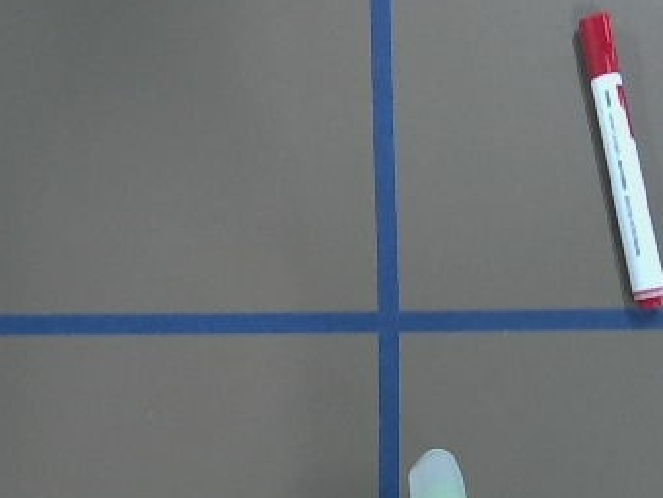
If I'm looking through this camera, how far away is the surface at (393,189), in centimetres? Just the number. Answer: 45.1
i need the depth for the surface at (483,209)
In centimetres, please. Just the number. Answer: 44.4
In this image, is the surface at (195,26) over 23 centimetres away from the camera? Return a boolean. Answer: True
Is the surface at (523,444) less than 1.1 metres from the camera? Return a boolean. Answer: True
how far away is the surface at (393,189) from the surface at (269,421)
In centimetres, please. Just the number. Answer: 13.0
